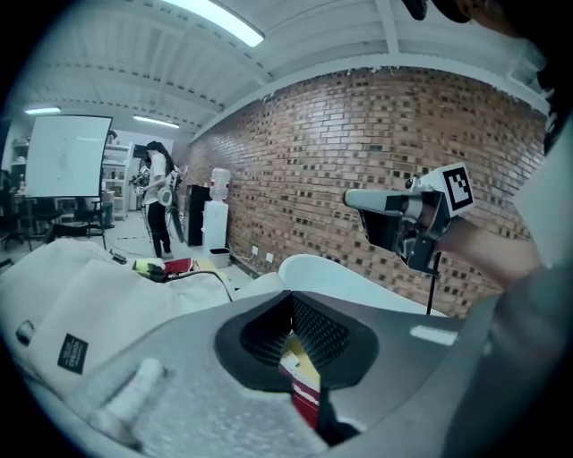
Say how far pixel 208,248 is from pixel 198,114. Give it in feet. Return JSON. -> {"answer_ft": 10.9}
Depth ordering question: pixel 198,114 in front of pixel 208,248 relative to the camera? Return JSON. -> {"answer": false}
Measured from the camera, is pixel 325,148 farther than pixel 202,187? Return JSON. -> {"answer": false}
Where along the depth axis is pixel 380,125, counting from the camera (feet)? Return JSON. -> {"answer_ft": 2.4}
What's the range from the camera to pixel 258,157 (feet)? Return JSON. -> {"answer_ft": 4.9}
